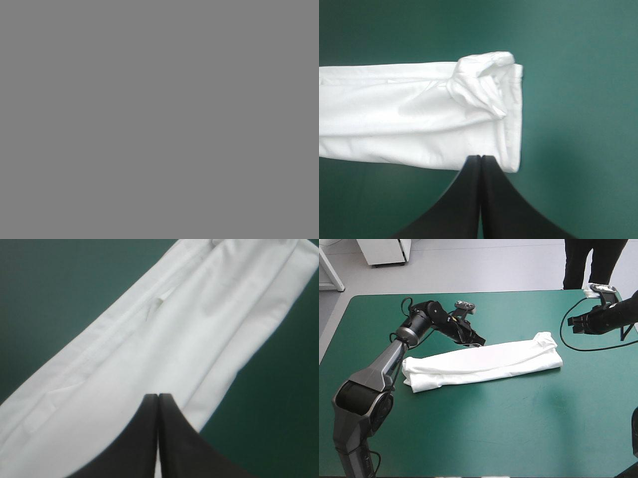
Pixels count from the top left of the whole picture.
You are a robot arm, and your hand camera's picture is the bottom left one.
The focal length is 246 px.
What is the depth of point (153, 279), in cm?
25.3
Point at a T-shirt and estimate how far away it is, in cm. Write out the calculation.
Pixel: (164, 334)
Edge pixels: (109, 308), (209, 417)
Size in pixels = √((209 − 109)² + (417 − 308)²) = 148 px
Physical size ≈ 14.6 cm
Distance from the camera = focal length × physical size ÷ size in pixels = 246 × 14.6 ÷ 148 = 24.3 cm
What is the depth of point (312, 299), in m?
0.317
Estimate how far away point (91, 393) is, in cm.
21.5
